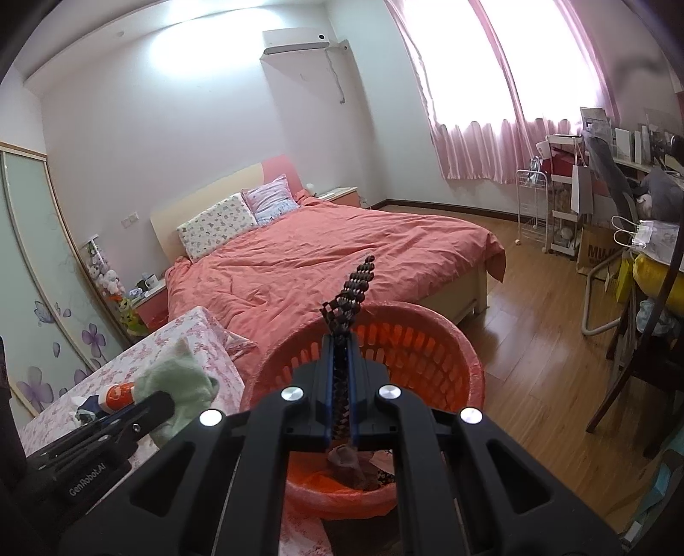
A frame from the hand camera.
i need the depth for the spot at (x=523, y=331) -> 102.3 cm
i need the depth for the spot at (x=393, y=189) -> 308.3 cm
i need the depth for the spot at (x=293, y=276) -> 115.2 cm
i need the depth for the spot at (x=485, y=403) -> 81.7 cm
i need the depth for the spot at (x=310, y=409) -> 7.5 cm
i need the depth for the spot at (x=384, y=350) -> 39.8 cm
